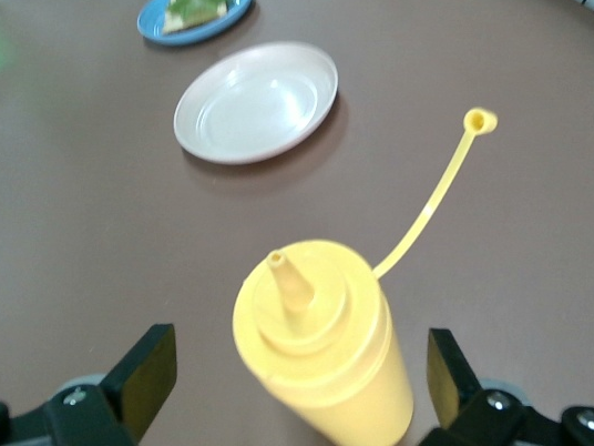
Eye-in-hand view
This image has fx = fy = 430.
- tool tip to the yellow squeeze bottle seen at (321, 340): 0.6 inches
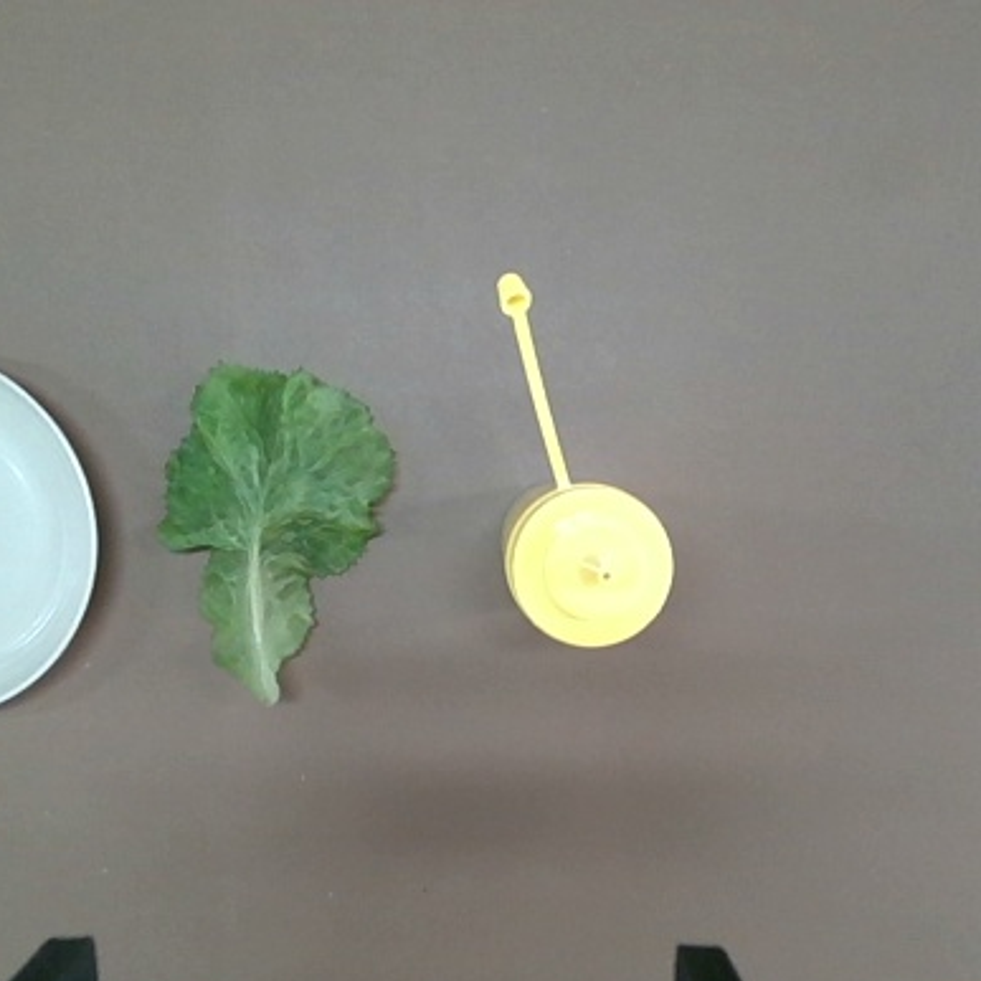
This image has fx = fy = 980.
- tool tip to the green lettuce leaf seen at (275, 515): 14.9 inches
